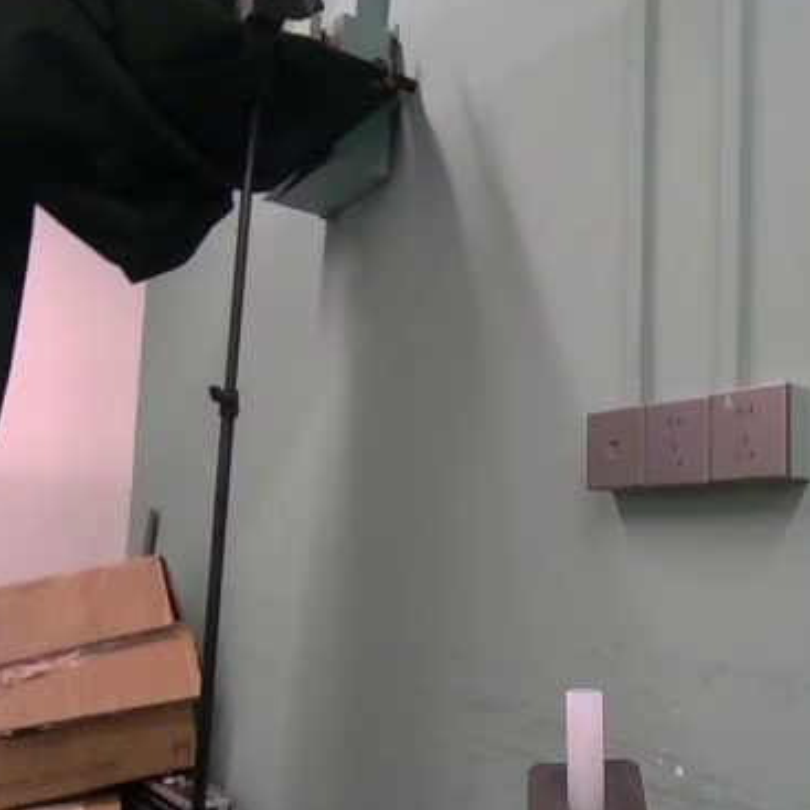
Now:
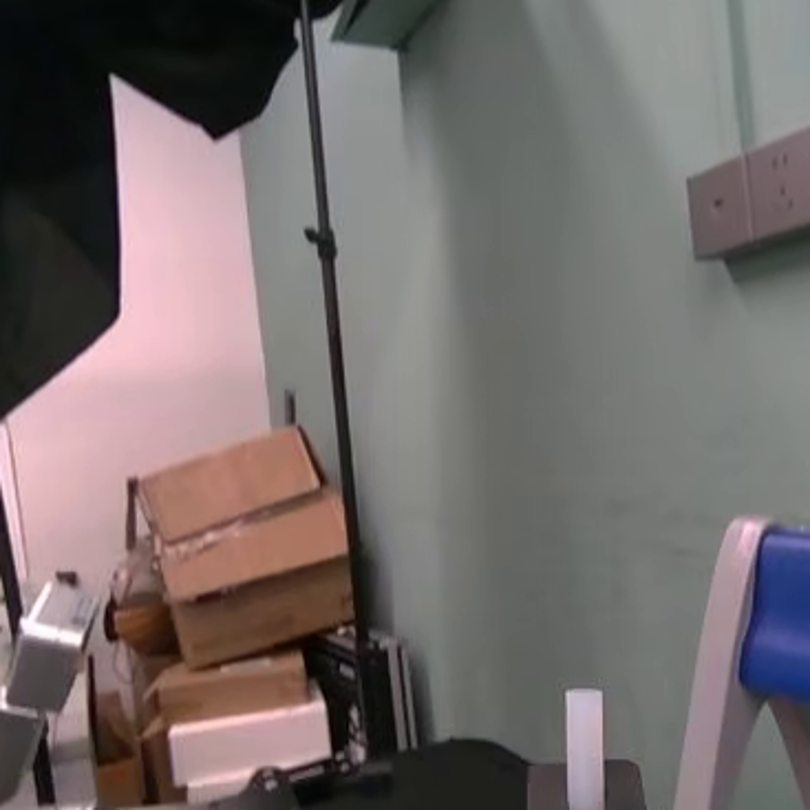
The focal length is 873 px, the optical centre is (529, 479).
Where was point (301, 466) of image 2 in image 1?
[157, 600]
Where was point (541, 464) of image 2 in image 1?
[411, 645]
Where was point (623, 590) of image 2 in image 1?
[477, 789]
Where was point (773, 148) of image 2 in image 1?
[669, 409]
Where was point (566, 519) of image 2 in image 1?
[428, 706]
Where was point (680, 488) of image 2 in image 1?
[547, 698]
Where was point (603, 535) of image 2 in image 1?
[464, 729]
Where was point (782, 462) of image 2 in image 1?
[647, 693]
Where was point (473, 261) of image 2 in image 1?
[371, 433]
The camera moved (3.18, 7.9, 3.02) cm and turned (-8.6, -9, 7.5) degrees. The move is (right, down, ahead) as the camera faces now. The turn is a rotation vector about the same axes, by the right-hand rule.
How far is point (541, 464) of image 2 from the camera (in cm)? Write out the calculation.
Match in image 1: (411, 645)
Lens distortion: small
Corrected for the turn = (411, 645) rotated by (8.6, 9, -7.5) degrees = (563, 516)
Shift in y = 516 - 464 = 52 px
Pixels from centre = 516 - 479 = 37 px
Depth = (focal length * move down - pixels from centre * move ahead) / shift = (873 * 7.9 - 37 * 3.02) / 52 = (6896.7 - 111.74) / 52 = 6784.96 / 52 = 130.5 cm
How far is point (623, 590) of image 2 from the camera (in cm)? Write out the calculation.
Match in image 1: (477, 789)
Lens distortion: small
Corrected for the turn = (477, 789) rotated by (8.6, 9, -7.5) degrees = (645, 645)
Shift in y = 645 - 590 = 55 px
Pixels from centre = 645 - 479 = 166 px
Depth = (focal length * move down - pixels from centre * move ahead) / shift = (873 * 7.9 - 166 * 3.02) / 55 = (6896.7 - 501.32) / 55 = 6395.38 / 55 = 116.3 cm
